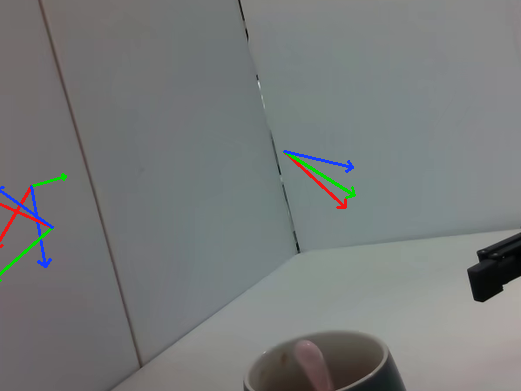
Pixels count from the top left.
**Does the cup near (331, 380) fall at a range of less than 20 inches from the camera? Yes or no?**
Yes

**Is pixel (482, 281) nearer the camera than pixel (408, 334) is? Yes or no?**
Yes

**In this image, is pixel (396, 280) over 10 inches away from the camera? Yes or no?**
Yes

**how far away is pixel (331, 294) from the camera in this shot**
26.1 inches

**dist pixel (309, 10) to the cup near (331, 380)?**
25.3 inches

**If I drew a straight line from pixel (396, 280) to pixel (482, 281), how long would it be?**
13.0 inches

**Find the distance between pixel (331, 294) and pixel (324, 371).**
14.1 inches

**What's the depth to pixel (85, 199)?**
21.5 inches

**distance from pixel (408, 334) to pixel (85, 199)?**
13.5 inches

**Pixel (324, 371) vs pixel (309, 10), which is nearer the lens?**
Pixel (324, 371)

